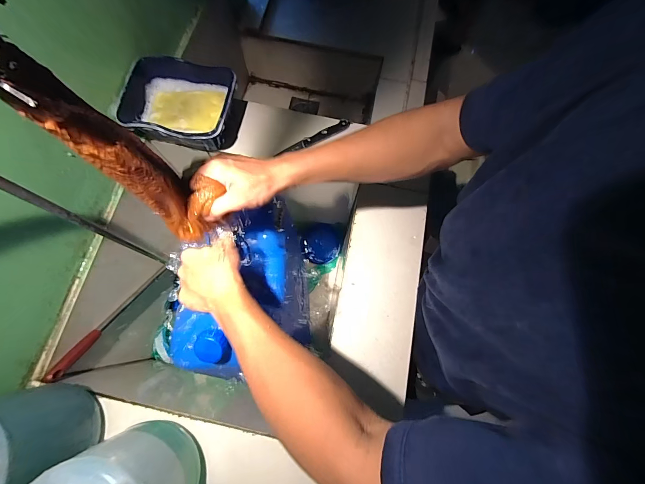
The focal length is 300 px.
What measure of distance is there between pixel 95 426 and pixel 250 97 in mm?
1093

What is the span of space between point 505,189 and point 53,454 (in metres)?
0.62

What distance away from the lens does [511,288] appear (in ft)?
0.80

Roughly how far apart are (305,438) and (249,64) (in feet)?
3.85

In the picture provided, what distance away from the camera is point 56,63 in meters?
0.51

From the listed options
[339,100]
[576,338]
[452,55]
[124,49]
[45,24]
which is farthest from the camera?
[452,55]

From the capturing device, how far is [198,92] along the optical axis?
0.61 m

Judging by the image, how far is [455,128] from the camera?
349 millimetres

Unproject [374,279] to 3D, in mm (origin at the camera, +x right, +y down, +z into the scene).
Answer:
(98, 72, 562)

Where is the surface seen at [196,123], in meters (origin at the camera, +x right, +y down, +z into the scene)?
(-0.248, -0.232, 0.583)

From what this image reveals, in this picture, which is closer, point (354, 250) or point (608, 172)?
point (608, 172)

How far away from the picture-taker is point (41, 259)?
19.02 inches

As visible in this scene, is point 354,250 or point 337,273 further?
point 337,273

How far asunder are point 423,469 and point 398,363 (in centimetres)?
35.1

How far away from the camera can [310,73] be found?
3.397 feet

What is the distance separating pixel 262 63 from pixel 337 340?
3.236 ft

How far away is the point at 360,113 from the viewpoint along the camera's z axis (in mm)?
1098

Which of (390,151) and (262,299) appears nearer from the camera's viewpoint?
(390,151)

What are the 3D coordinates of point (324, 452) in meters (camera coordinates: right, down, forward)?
(0.002, 0.162, 0.230)

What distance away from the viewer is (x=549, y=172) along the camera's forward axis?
0.23 m

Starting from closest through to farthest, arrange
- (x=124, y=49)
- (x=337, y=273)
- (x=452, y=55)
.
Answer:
(x=124, y=49), (x=337, y=273), (x=452, y=55)

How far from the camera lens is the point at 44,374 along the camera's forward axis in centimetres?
50.3

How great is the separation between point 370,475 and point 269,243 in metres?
0.35
